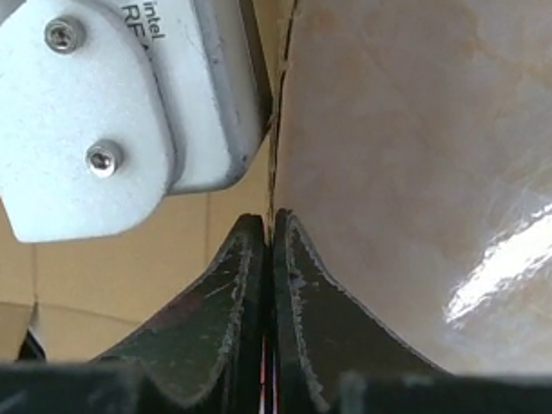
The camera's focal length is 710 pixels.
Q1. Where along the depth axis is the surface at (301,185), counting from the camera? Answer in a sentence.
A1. That's 30.1 cm.

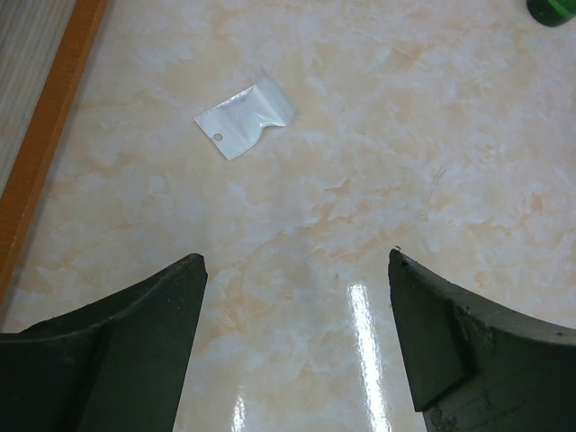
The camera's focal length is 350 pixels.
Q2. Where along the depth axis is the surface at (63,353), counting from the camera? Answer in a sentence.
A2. That's 6.0 cm.

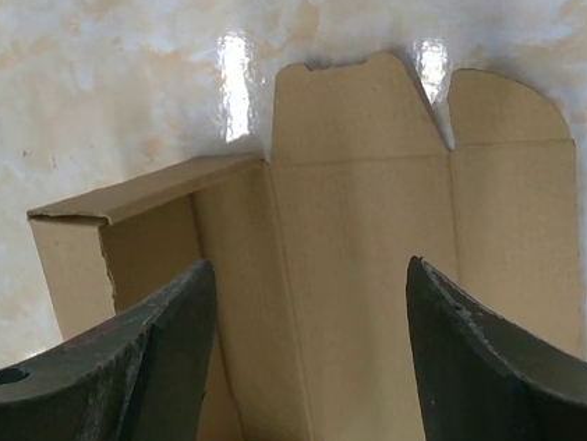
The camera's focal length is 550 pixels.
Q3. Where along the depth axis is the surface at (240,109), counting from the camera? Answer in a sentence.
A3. That's 27.2 cm.

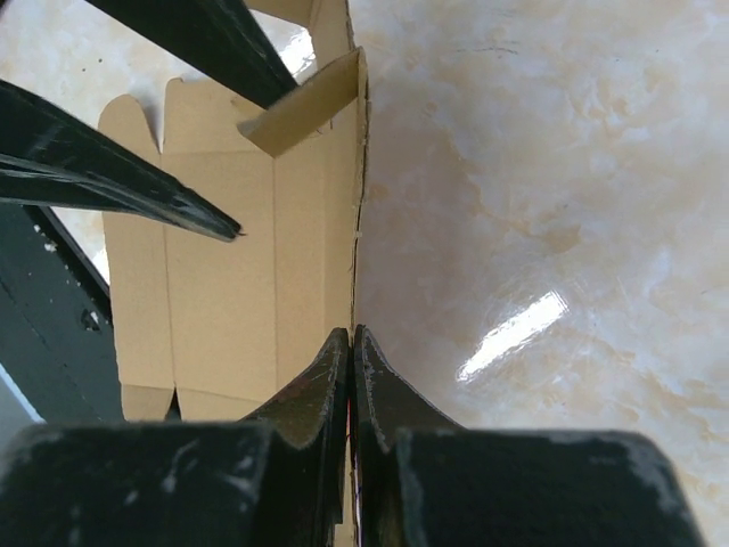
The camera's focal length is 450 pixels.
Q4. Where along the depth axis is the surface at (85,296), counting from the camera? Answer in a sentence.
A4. That's 34.9 cm.

